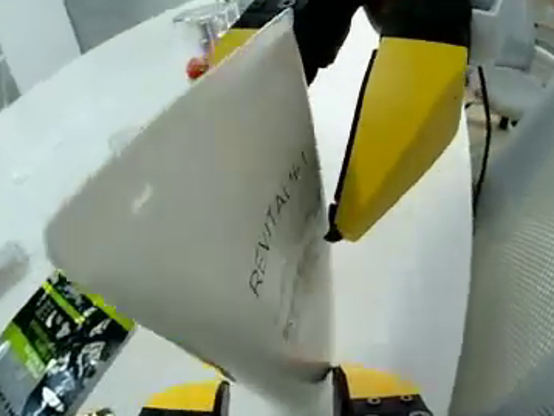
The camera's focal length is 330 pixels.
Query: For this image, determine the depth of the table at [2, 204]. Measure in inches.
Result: 14.2 in
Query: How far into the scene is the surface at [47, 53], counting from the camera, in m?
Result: 2.010 m
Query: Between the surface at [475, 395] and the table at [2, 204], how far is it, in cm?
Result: 58.2 cm
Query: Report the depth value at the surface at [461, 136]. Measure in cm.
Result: 32.7 cm
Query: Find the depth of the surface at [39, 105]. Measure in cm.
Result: 64.0 cm
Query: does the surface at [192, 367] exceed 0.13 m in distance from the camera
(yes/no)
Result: yes
